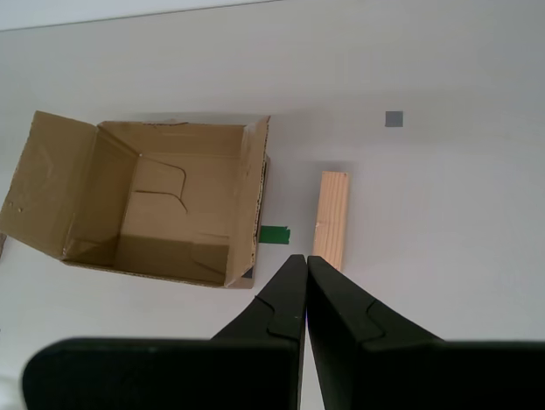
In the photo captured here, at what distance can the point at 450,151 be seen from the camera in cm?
46.7

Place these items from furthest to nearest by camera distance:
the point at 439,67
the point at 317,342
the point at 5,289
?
the point at 5,289, the point at 439,67, the point at 317,342

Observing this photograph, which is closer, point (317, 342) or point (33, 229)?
point (317, 342)

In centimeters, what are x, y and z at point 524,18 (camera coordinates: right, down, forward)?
(36.7, -27.1, 49.1)

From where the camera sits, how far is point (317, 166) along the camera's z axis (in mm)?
508

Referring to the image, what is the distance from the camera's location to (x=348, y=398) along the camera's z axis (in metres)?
0.063

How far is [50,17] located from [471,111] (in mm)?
812

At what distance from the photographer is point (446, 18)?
1.706 ft

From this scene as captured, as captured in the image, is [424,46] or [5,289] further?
[5,289]

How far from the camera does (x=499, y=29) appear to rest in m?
0.495

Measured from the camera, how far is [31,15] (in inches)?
27.54

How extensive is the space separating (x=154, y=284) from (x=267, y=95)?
0.350 metres

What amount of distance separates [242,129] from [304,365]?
0.317 metres

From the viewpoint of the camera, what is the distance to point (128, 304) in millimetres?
528

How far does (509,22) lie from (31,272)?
0.862 m

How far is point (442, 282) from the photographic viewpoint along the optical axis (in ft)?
1.407

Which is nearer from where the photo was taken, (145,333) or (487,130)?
(487,130)

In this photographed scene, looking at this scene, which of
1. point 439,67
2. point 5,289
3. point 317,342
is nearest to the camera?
point 317,342

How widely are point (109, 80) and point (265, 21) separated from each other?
1.024 ft

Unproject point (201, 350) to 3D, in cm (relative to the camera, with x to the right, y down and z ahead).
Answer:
(-0.7, 1.5, 3.5)

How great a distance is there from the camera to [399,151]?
0.484 meters

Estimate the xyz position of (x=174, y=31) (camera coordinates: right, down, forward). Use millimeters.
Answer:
(-184, -325, 641)

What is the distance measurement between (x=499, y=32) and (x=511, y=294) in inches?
14.75
